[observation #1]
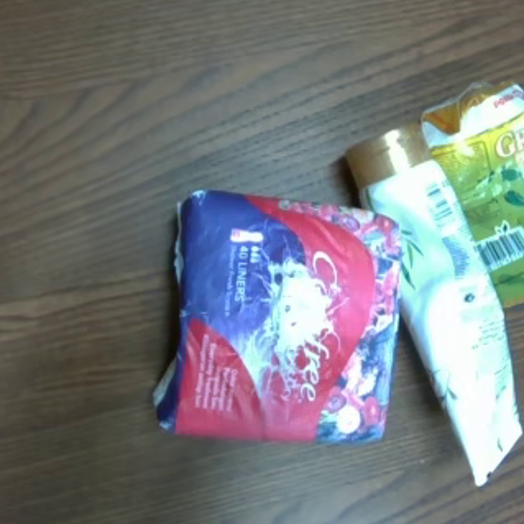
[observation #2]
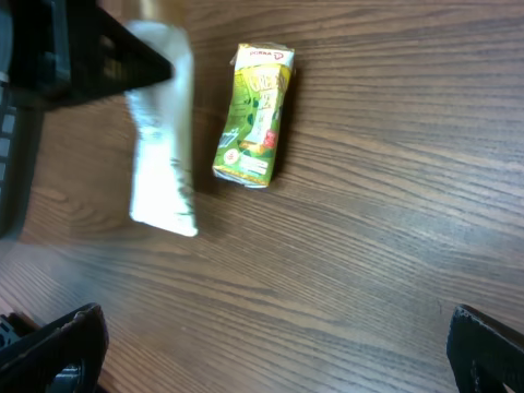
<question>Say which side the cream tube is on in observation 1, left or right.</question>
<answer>right</answer>
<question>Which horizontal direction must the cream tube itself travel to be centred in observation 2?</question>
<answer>right</answer>
